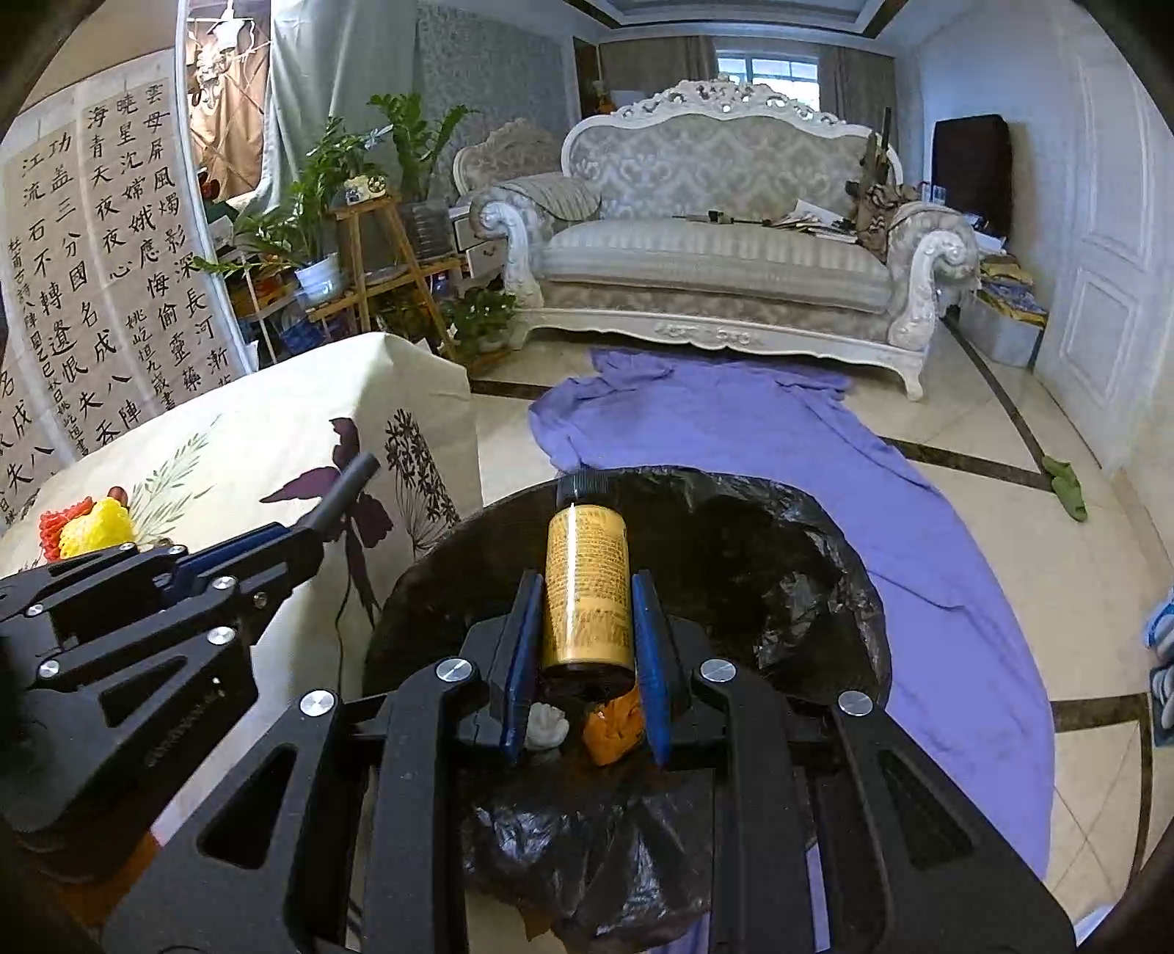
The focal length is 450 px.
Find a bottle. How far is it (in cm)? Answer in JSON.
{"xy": [588, 660], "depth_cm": 9.8}
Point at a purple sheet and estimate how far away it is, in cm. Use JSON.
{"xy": [776, 442], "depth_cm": 120.8}
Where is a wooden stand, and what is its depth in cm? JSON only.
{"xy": [409, 273], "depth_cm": 129.5}
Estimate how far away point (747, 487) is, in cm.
27.7
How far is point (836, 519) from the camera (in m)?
0.967
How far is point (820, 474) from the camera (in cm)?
108.9
